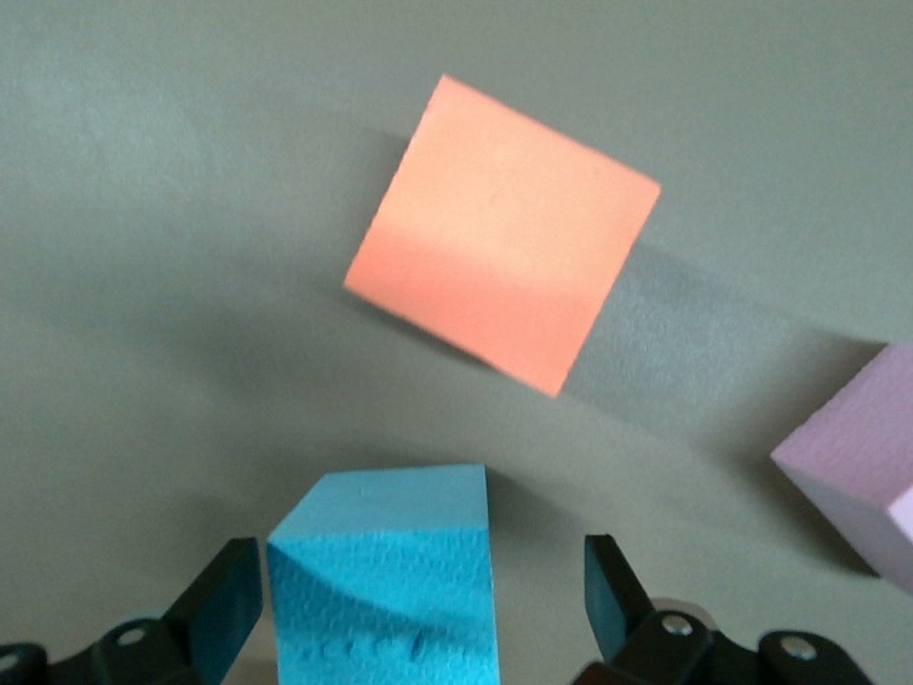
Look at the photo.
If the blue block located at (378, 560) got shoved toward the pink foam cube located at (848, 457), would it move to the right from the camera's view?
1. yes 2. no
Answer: 1.
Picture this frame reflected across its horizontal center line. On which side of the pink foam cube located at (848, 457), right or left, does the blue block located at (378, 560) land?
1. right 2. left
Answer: 2.
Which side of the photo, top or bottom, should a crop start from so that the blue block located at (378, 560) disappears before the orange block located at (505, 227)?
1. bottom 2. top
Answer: 1.
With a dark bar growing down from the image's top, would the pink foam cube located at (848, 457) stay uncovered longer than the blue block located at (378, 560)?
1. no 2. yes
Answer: 1.
